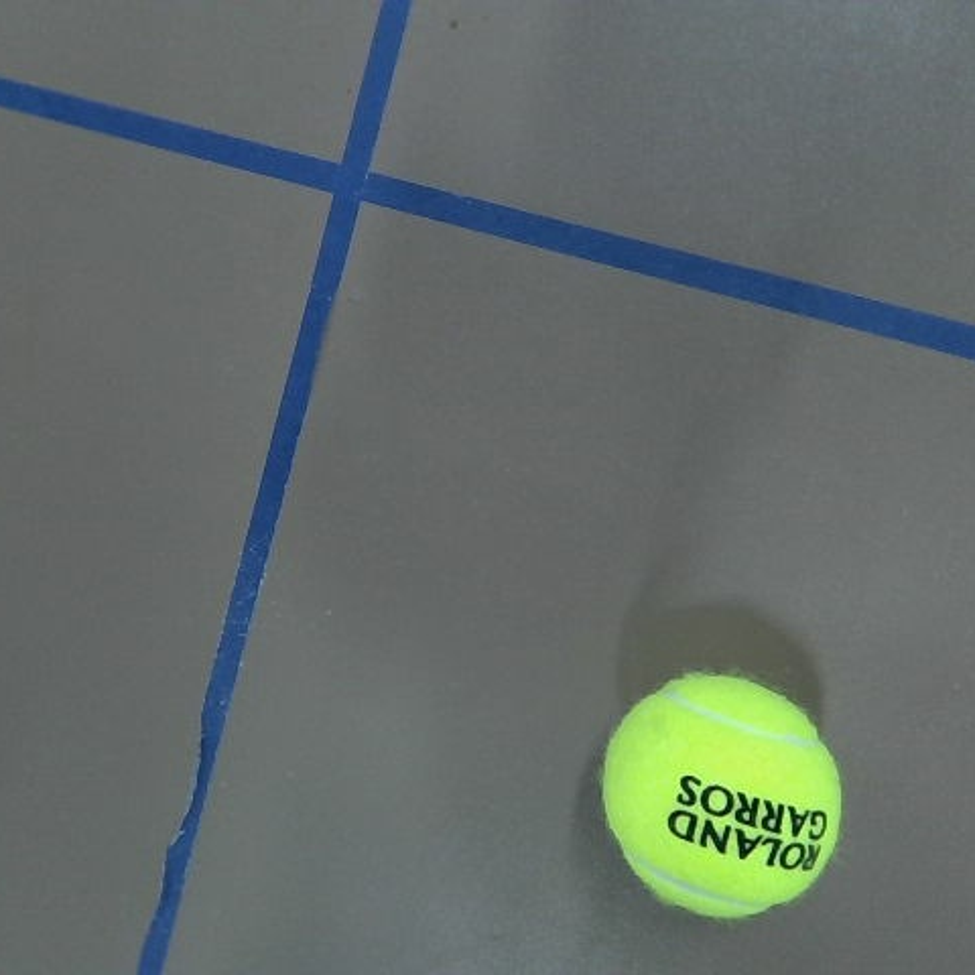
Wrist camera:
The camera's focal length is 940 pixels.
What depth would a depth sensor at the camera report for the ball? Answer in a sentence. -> That's 25.7 cm.
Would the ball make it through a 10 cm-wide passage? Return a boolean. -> True
